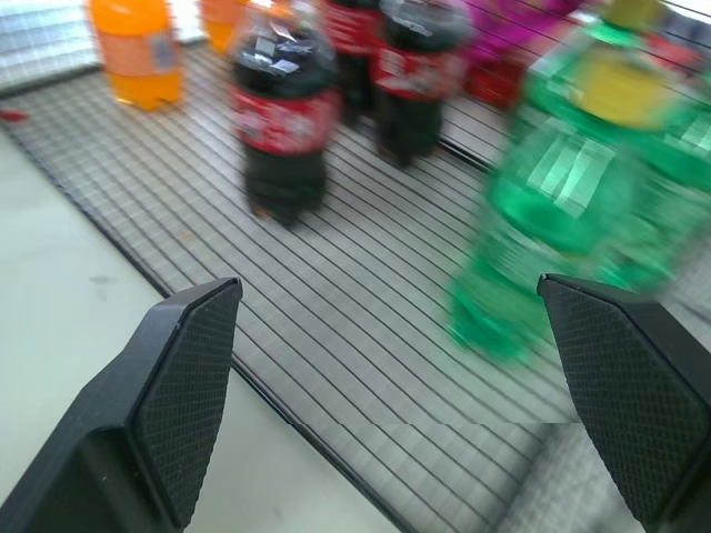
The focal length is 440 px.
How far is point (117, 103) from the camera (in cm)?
39.4
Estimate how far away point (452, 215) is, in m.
0.338
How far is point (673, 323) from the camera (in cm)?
7.0
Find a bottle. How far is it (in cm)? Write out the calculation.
Pixel: (134, 28)
Edges: (103, 59), (174, 41)
Size in pixels = √((174 - 103)² + (59 - 41)²) = 73 px
True size ≈ 5.8 cm
Depth = focal length × true size / size in pixels = 440 × 5.8 / 73 = 35.0 cm
